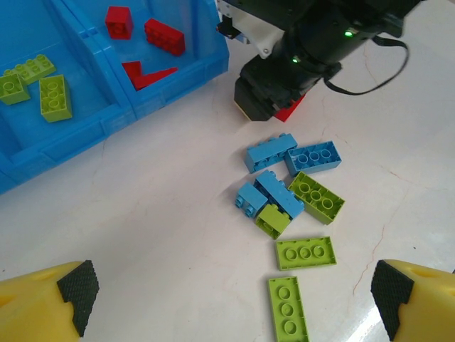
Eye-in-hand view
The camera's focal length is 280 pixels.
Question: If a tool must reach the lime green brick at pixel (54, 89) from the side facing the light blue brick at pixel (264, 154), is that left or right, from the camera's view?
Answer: right

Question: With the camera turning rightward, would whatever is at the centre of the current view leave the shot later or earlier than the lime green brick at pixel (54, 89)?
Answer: later

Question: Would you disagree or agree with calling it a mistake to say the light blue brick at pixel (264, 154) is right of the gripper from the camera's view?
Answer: disagree

